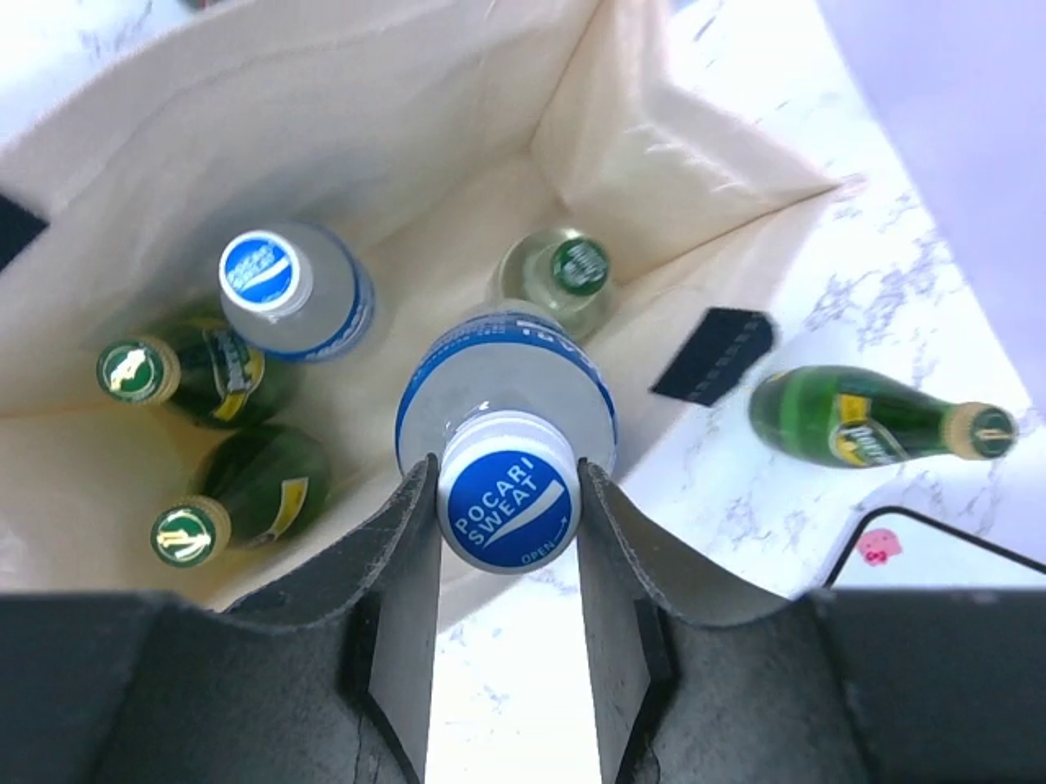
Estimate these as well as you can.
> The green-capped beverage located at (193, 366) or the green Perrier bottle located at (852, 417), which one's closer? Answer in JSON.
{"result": "green-capped beverage"}
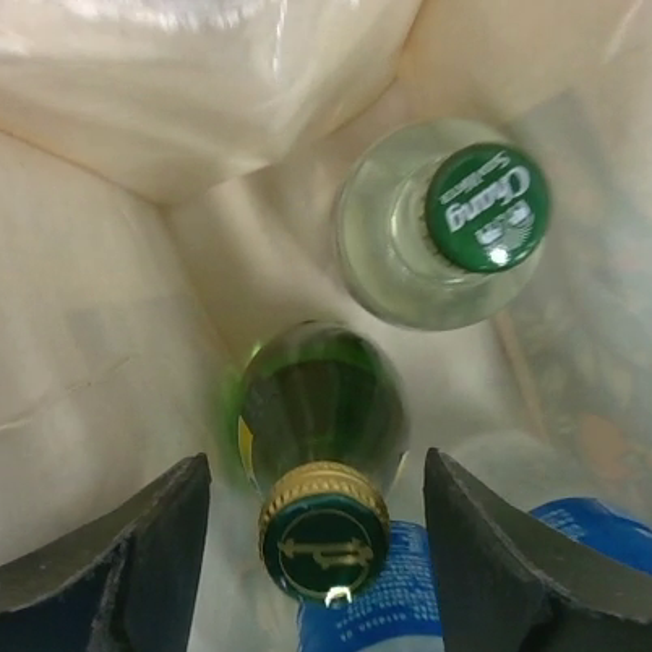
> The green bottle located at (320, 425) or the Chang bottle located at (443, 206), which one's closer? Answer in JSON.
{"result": "Chang bottle"}
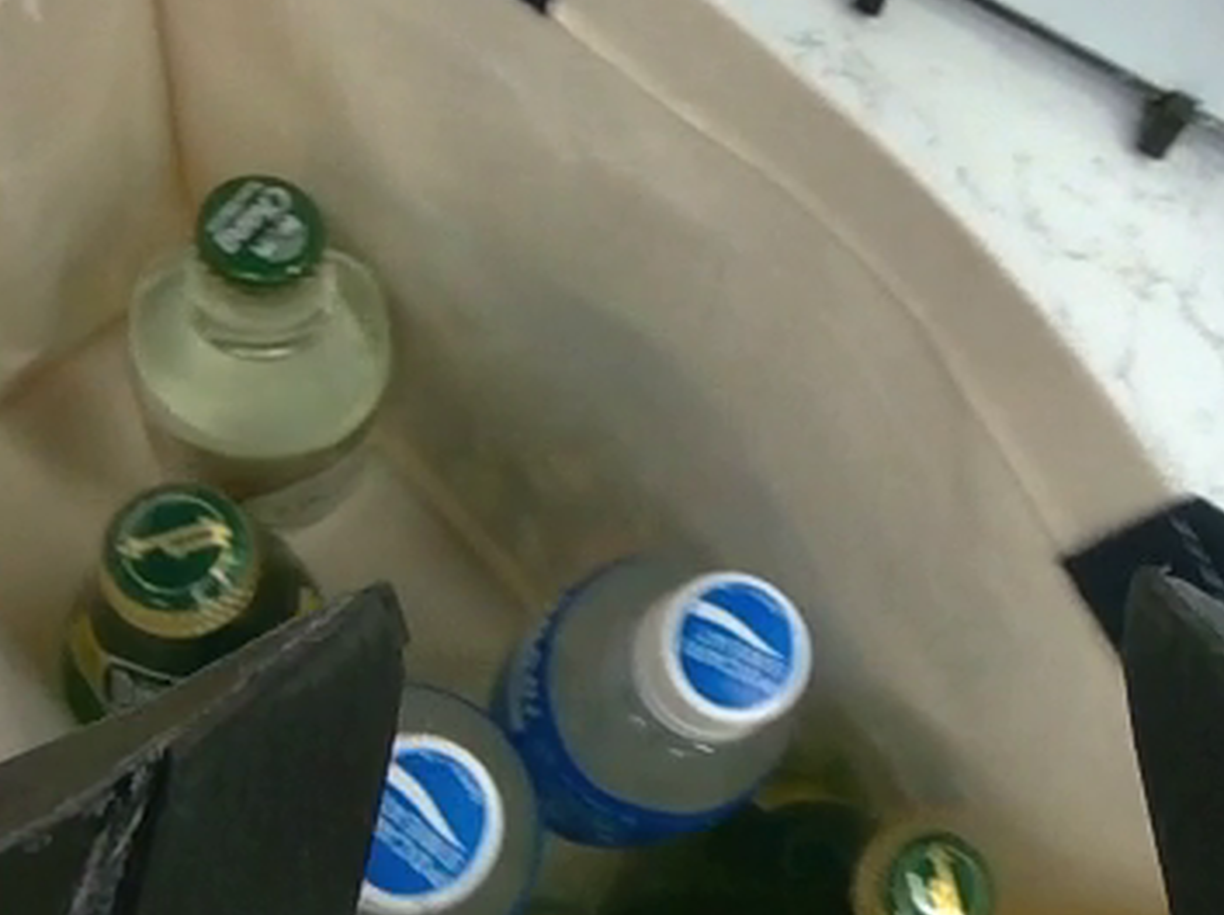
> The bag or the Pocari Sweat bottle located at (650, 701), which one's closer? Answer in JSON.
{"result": "Pocari Sweat bottle"}
